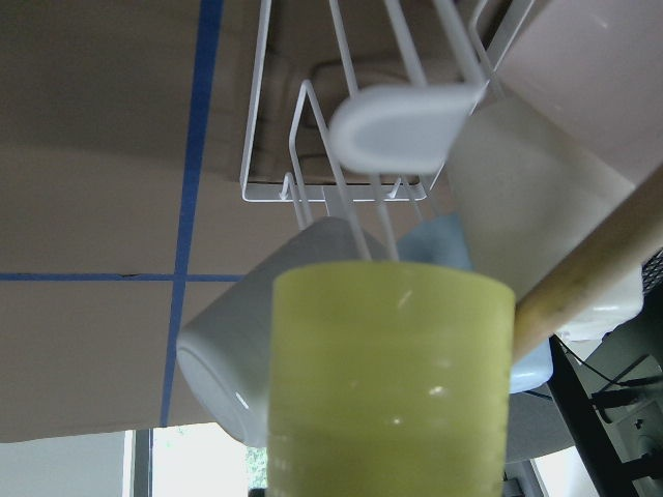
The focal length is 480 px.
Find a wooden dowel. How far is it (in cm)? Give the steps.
Position in the image: (627, 238)
Endpoints: (574, 249), (609, 286)
Size in the image = √((609 − 574)² + (286 − 249)²) = 51 px
Physical size ≈ 1.1 cm
Distance = focal length × physical size / size in the image = 480 × 1.1 / 51 = 10.4 cm
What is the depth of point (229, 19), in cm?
22.2
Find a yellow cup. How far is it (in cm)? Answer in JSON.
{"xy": [392, 351], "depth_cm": 10.0}
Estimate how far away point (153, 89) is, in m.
0.244
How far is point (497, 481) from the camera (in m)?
0.110
